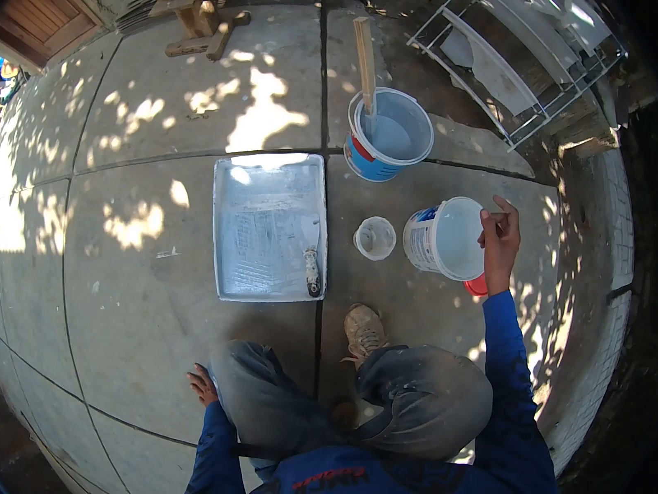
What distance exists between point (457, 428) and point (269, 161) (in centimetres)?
68.4

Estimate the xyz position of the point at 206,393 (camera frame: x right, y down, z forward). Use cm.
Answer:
(-32.4, 39.9, 54.7)

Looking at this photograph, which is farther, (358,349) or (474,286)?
(474,286)

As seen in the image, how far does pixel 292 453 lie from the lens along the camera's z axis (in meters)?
0.384

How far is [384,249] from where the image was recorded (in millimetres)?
573

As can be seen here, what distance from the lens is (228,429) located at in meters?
0.407

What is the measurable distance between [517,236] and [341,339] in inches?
20.12

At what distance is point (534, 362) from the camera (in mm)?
734

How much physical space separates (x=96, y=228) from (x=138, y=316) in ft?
1.127

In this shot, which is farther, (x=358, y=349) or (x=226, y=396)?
(x=358, y=349)

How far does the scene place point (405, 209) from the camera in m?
0.678

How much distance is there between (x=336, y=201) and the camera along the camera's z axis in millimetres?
672

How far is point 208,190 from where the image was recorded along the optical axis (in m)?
0.627

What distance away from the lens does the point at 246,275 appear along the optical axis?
1.990ft

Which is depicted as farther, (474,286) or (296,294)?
(474,286)

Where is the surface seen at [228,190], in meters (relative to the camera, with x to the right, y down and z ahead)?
(-0.265, -0.150, 0.623)

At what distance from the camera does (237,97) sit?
636 mm

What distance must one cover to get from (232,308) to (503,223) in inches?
25.74

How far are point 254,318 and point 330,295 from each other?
211 millimetres

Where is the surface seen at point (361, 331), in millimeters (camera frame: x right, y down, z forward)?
(84, 215, 620)

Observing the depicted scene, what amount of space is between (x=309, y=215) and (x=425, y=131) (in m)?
0.353
